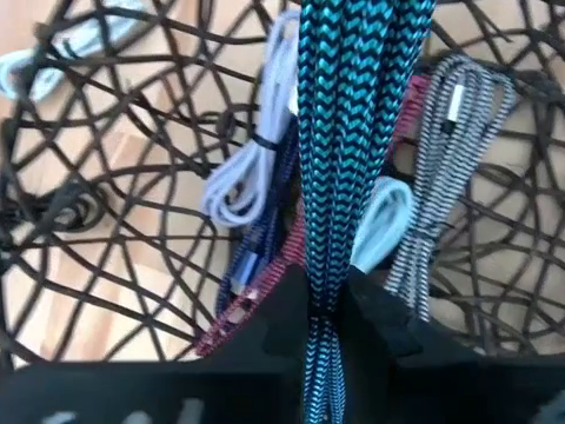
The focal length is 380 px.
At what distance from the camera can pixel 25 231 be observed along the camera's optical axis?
0.271 metres

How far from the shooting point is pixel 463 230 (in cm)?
19.4

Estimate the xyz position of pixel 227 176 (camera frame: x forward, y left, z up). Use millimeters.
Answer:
(188, 27, 17)

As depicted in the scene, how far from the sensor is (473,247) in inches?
7.57

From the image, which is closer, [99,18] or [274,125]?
[274,125]

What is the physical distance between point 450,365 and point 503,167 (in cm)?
17.6

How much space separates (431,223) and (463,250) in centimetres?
2.7

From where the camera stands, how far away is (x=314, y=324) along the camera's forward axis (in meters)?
0.093

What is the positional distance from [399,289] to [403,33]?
0.135 metres

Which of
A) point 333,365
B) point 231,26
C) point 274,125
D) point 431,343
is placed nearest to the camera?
point 431,343

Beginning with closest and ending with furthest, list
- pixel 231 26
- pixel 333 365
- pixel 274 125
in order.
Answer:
pixel 333 365 → pixel 274 125 → pixel 231 26

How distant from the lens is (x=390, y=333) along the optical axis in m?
0.068

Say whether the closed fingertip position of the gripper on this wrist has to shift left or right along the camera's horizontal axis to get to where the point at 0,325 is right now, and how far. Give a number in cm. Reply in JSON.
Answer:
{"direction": "left", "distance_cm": 11.0}

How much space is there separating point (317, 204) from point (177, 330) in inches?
7.23

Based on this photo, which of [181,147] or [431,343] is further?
[181,147]

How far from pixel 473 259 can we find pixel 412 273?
0.123 feet

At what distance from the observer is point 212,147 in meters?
0.209

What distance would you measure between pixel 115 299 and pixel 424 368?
24.0 cm

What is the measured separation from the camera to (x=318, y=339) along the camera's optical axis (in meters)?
0.094

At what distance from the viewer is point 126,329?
0.252 m

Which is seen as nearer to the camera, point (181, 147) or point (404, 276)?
point (404, 276)

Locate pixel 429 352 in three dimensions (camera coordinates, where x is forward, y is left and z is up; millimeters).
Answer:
(61, -23, -22)

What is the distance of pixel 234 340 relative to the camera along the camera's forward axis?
0.212ft

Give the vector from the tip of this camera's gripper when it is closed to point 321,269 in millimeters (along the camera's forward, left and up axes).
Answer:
(-20, 2, 6)

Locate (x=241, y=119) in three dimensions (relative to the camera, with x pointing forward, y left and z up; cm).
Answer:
(21.0, 2.2, 5.0)

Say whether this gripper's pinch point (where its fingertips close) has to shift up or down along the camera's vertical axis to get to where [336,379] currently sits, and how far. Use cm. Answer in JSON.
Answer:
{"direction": "down", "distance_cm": 2.4}

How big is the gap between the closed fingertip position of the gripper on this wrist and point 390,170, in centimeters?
10.3
